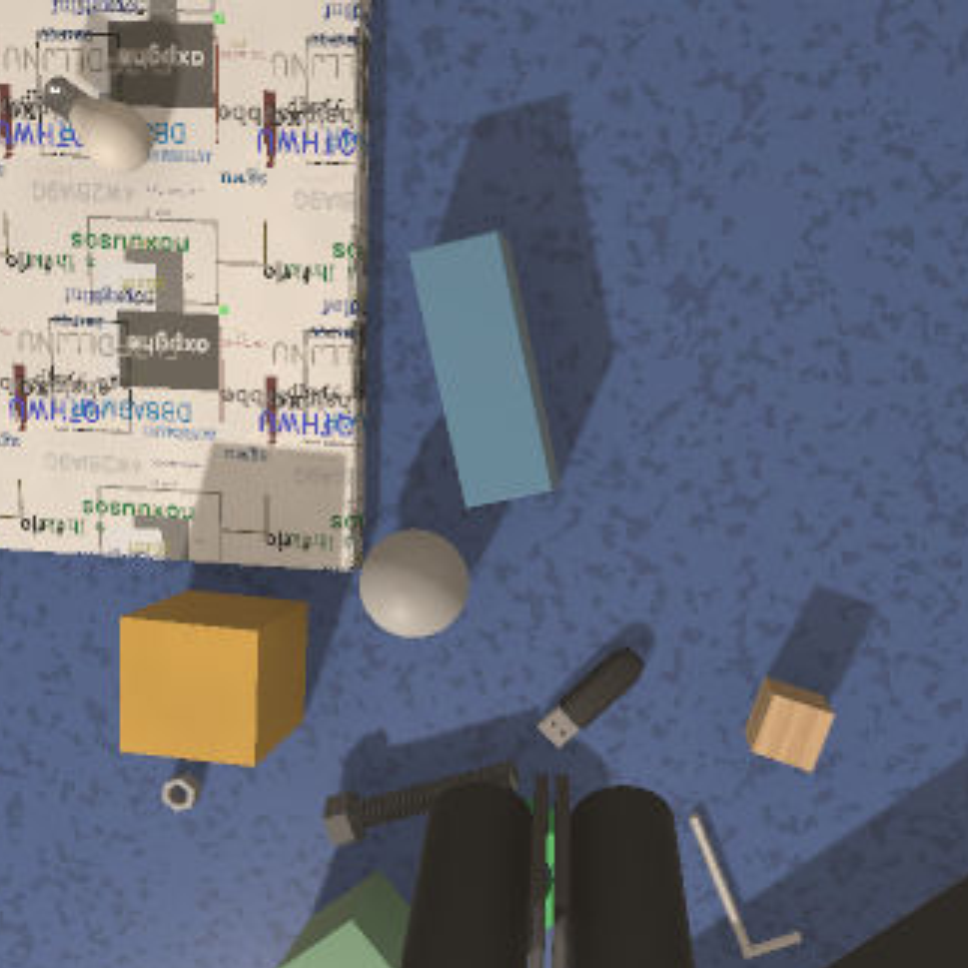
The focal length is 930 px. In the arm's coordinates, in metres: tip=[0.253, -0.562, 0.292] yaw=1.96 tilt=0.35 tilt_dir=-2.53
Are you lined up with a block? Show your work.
Block: at (484, 367)
Where the gripper would land: (611, 527)
Error right in the picture: about -0.045 m
Error up in the picture: about 0.057 m
Picture right, in the arm's axes = (cos(yaw), sin(yaw)) = (cos(1.96), sin(1.96)) = (-0.379, 0.925)
Picture up, in the arm's axes = (-sin(yaw), cos(yaw)) = (-0.925, -0.379)
Move = error right * picture right + error up * picture up = -0.045 * (-0.379, 0.925) + 0.057 * (-0.925, -0.379) = (-0.036, -0.063) m
Target = tip + move = (0.253, -0.562) + (-0.036, -0.063) = (0.217, -0.625) m
Length of the move = sqrt((-0.036)^2 + (-0.063)^2) = 0.073 m
Lined up (within 0.02 m)? 0.073 >= 0.02, so no
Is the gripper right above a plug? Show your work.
Plug: at (591, 696)
Where the gripper would land: (611, 527)
Error right in the picture: about -0.005 m
Error up in the picture: about -0.064 m
Picture right, in the arm's axes = (cos(yaw), sin(yaw)) = (cos(1.96), sin(1.96)) = (-0.379, 0.925)
Picture up, in the arm's axes = (-sin(yaw), cos(yaw)) = (-0.925, -0.379)
Move = error right * picture right + error up * picture up = -0.005 * (-0.379, 0.925) + (-0.064) * (-0.925, -0.379) = (0.061, 0.020) m
Target = tip + move = (0.253, -0.562) + (0.061, 0.020) = (0.314, -0.542) m
Length of the move = sqrt(0.061^2 + 0.020^2) = 0.064 m
Lined up (within 0.02 m)? 0.064 >= 0.02, so no
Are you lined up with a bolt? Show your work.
Bolt: at (400, 804)
Where the gripper would land: (611, 527)
Error right in the picture: about -0.079 m
Error up in the picture: about -0.110 m
Picture right, in the arm's axes = (cos(yaw), sin(yaw)) = (cos(1.96), sin(1.96)) = (-0.379, 0.925)
Picture up, in the arm's axes = (-sin(yaw), cos(yaw)) = (-0.925, -0.379)
Move = error right * picture right + error up * picture up = -0.079 * (-0.379, 0.925) + (-0.110) * (-0.925, -0.379) = (0.132, -0.031) m
Target = tip + move = (0.253, -0.562) + (0.132, -0.031) = (0.385, -0.593) m
Length of the move = sqrt(0.132^2 + (-0.031)^2) = 0.136 m
Lined up (within 0.02 m)? 0.136 >= 0.02, so no
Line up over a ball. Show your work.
Ball: at (415, 582)
Where the gripper would land: (611, 527)
Error right in the picture: about -0.066 m
Error up in the picture: about -0.017 m
Picture right, in the arm's axes = (cos(yaw), sin(yaw)) = (cos(1.96), sin(1.96)) = (-0.379, 0.925)
Picture up, in the arm's axes = (-sin(yaw), cos(yaw)) = (-0.925, -0.379)
Move = error right * picture right + error up * picture up = -0.066 * (-0.379, 0.925) + (-0.017) * (-0.925, -0.379) = (0.041, -0.055) m
Target = tip + move = (0.253, -0.562) + (0.041, -0.055) = (0.294, -0.617) m
Length of the move = sqrt(0.041^2 + (-0.055)^2) = 0.069 m
Lined up already (within 0.02 m)? 0.069 >= 0.02, so no
